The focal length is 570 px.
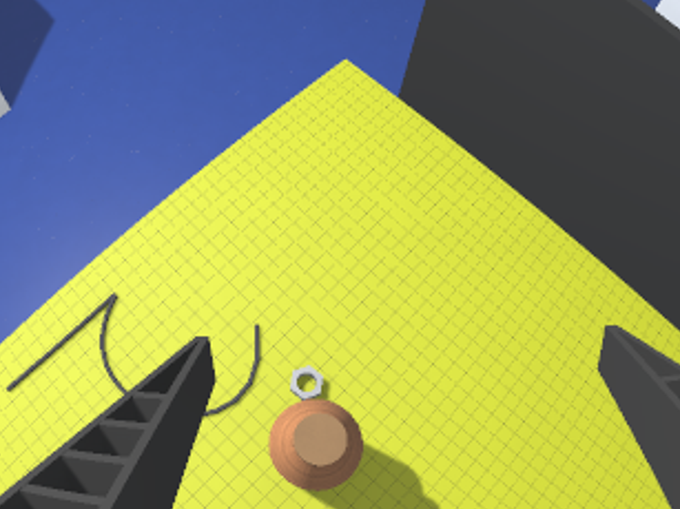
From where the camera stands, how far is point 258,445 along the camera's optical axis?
0.456 m

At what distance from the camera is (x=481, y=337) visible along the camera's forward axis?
1.674 feet

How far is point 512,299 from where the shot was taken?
1.731 ft

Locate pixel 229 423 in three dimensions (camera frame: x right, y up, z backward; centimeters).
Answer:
(-9.4, -14.4, -46.1)

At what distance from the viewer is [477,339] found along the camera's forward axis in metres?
0.509

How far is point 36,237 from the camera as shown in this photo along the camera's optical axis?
1490 mm

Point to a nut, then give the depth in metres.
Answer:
(306, 372), 0.473 metres

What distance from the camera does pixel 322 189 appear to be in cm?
55.6

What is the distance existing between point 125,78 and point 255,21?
506mm

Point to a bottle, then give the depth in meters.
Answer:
(315,445), 0.305 meters

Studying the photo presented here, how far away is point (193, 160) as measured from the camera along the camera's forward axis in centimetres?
163.5

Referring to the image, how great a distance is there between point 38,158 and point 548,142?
1508 mm

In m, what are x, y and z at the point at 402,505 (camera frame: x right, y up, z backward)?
(0.050, -0.213, -0.446)

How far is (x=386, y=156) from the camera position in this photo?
578 millimetres

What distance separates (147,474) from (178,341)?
15.90 inches
